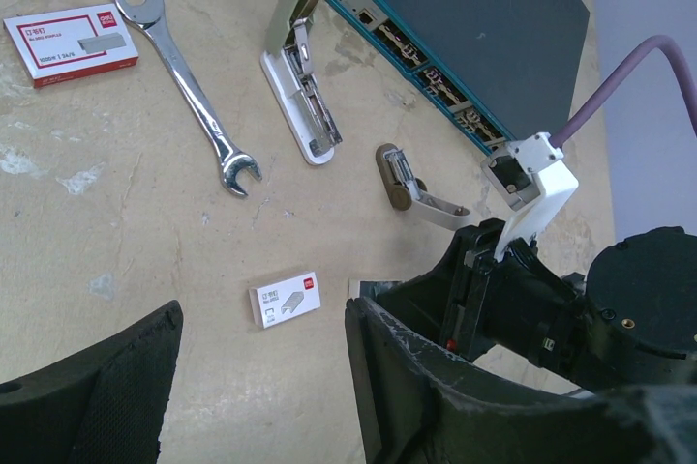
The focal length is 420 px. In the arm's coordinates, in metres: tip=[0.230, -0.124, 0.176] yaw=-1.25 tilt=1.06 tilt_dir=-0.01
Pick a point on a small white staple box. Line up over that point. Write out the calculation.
Small white staple box: pixel (74, 43)
Spot straight below the gripper: (158, 299)
Gap right in the picture ≈ -0.066 m
Gap up in the picture ≈ 0.160 m
Picture right, in the arm's axes = (cos(yaw), sin(yaw)) = (cos(-1.25), sin(-1.25)) = (0.315, -0.949)
Picture up, in the arm's axes = (-sin(yaw), cos(yaw)) = (0.949, 0.315)
Move = gap right · picture right + gap up · picture up = -0.066 · (0.315, -0.949) + 0.160 · (0.949, 0.315) = (0.131, 0.113) m
New position = tip + move = (0.230, -0.124) + (0.131, 0.113) = (0.361, -0.011) m
Length of the move = √(0.131² + 0.113²) = 0.173 m
Already lined up (within 0.02 m)? 0.173 ≥ 0.02, so no
